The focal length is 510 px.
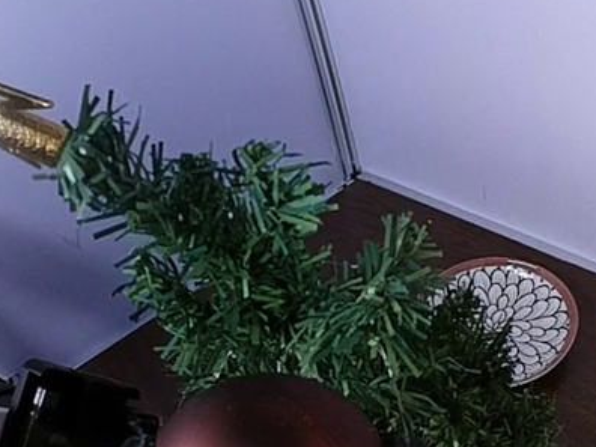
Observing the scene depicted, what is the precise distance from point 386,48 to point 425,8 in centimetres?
11.7

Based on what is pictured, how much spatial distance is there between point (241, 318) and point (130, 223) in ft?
0.165

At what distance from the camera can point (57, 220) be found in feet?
2.284

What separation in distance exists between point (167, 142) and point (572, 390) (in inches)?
25.70

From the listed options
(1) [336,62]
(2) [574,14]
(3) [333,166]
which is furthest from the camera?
(3) [333,166]

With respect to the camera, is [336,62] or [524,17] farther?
[336,62]

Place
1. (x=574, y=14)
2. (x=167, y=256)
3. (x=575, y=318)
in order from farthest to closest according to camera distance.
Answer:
(x=575, y=318), (x=574, y=14), (x=167, y=256)

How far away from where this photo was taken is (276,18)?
32.01 inches

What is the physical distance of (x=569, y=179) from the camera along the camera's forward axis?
62.2 centimetres

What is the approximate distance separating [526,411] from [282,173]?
0.683 ft

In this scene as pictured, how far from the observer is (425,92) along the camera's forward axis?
754mm

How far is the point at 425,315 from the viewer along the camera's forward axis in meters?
0.143

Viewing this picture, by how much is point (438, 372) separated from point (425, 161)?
707mm

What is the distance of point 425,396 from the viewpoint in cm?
15.7

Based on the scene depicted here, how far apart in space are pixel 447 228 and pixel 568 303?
26.2 centimetres

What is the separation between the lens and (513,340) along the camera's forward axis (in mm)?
566

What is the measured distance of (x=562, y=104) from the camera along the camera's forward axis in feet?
1.878

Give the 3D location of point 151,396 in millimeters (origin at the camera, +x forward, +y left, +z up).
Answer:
(646, 195, -237)

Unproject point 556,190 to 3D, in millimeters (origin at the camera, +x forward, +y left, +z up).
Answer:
(651, -361, 42)

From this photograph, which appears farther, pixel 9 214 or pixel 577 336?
pixel 9 214

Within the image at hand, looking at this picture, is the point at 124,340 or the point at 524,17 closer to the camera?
the point at 524,17

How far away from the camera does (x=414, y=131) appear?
0.821m

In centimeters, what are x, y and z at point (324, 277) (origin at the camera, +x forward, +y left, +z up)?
(83.7, -4.3, -8.9)
